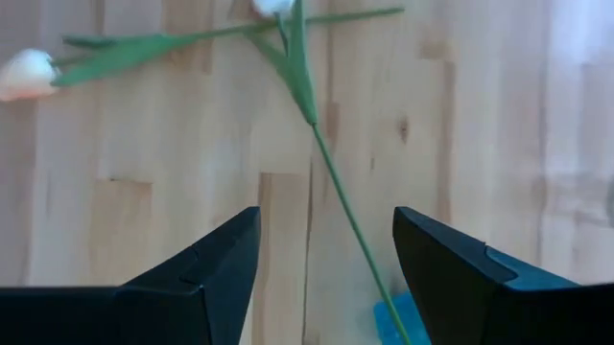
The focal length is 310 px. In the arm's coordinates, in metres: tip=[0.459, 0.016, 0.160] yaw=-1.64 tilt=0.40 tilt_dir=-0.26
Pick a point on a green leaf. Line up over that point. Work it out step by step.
Green leaf: pixel (125, 56)
Going straight down, the gripper lands at: (302, 198)
Offset right in the image ~ -0.145 m
Offset up in the image ~ 0.116 m
Image right, in the arm's axes = (cos(yaw), sin(yaw)) = (cos(-1.64), sin(-1.64)) = (-0.069, -0.998)
Image up, in the arm's axes = (-sin(yaw), cos(yaw)) = (0.998, -0.069)
Move = offset right * image right + offset up * image up = -0.145 * (-0.069, -0.998) + 0.116 * (0.998, -0.069) = (0.126, 0.137) m
New position = tip + move = (0.459, 0.016) + (0.126, 0.137) = (0.585, 0.153) m
Distance to move = sqrt(0.126**2 + 0.137**2) = 0.186 m
Already lined up (within 0.02 m)? 0.186 >= 0.02, so no
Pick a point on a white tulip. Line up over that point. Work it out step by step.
White tulip: pixel (29, 73)
Going straight down, the gripper lands at: (302, 198)
Offset right in the image ~ -0.213 m
Offset up in the image ~ 0.098 m
Image right, in the arm's axes = (cos(yaw), sin(yaw)) = (cos(-1.64), sin(-1.64)) = (-0.069, -0.998)
Image up, in the arm's axes = (-sin(yaw), cos(yaw)) = (0.998, -0.069)
Move = offset right * image right + offset up * image up = -0.213 * (-0.069, -0.998) + 0.098 * (0.998, -0.069) = (0.113, 0.206) m
New position = tip + move = (0.459, 0.016) + (0.113, 0.206) = (0.572, 0.222) m
Distance to move = sqrt(0.113**2 + 0.206**2) = 0.235 m
Already lined up (within 0.02 m)? 0.235 >= 0.02, so no
